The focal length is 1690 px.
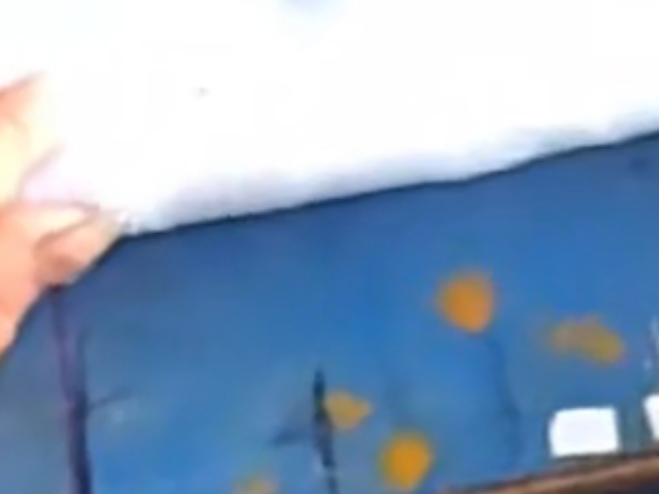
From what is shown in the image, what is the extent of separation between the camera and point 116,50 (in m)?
0.321

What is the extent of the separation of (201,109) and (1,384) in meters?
0.063

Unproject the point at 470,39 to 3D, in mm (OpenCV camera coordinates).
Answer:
(27, -40, 322)

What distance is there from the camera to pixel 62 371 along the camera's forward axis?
0.319 meters

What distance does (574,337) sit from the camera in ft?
1.050

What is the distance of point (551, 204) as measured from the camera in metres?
0.322

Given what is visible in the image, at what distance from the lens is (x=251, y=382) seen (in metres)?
0.320

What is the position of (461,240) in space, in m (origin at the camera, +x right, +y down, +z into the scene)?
(0.025, -0.001, 0.322)

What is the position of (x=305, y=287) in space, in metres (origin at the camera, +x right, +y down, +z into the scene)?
(-0.004, 0.008, 0.321)

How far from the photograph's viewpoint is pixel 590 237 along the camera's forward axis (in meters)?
0.322

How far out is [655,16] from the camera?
0.320 metres

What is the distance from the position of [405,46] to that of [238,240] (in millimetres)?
49

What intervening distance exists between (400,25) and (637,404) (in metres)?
0.085

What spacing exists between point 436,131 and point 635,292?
0.160ft

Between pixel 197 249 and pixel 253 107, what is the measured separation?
0.029 m

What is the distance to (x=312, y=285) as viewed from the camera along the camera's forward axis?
0.322 meters

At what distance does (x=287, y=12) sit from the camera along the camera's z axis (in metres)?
0.326

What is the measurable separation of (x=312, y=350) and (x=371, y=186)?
3.3 centimetres
